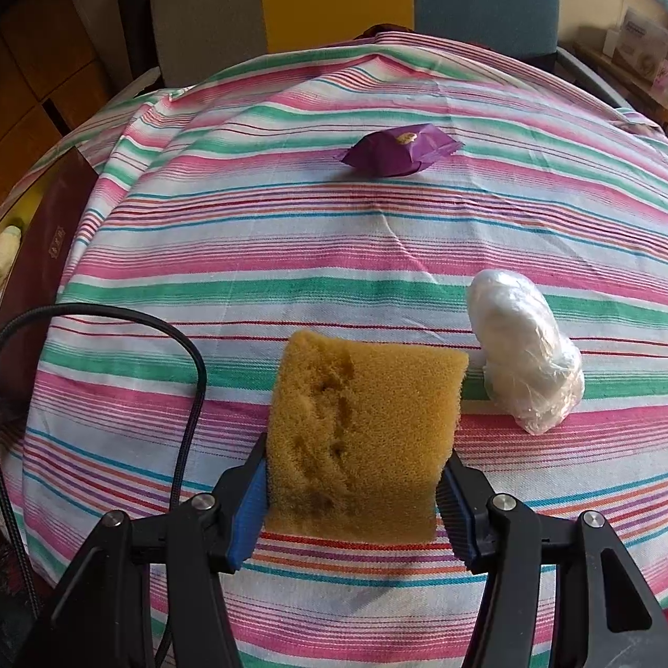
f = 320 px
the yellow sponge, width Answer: The yellow sponge has a width of 5.9 cm.
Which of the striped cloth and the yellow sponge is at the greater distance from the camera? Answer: Out of the striped cloth and the yellow sponge, the one further from the camera is the striped cloth.
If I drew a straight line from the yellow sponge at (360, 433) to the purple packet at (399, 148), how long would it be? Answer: From the yellow sponge to the purple packet it is 14.9 cm.
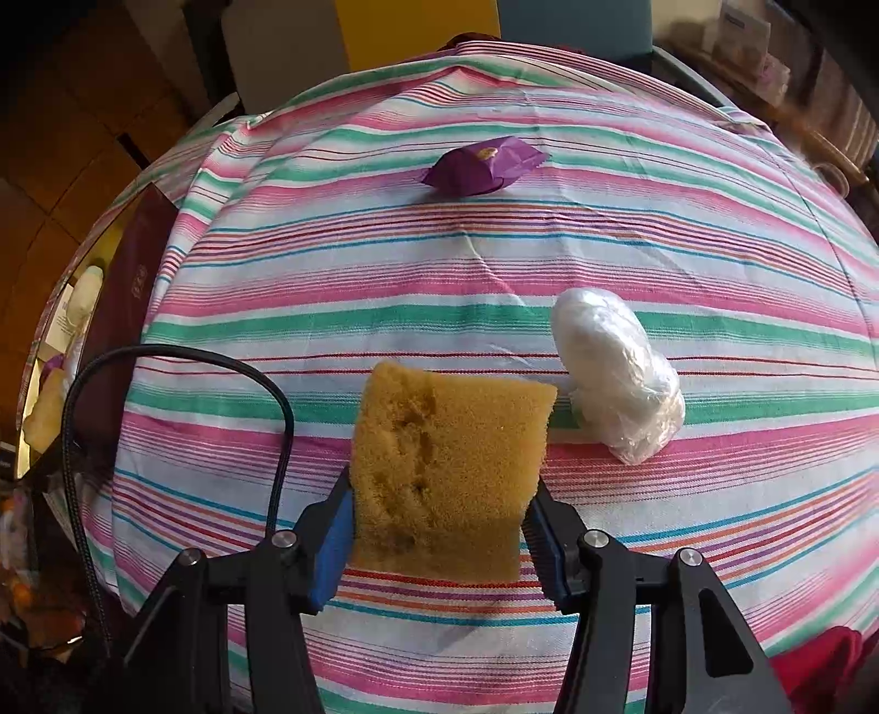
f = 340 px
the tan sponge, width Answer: The tan sponge has a width of 5.6 cm.
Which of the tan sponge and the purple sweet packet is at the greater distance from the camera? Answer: Out of the tan sponge and the purple sweet packet, the one further from the camera is the purple sweet packet.
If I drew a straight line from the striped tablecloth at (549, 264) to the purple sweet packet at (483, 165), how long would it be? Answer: From the striped tablecloth to the purple sweet packet it is 6.3 cm.
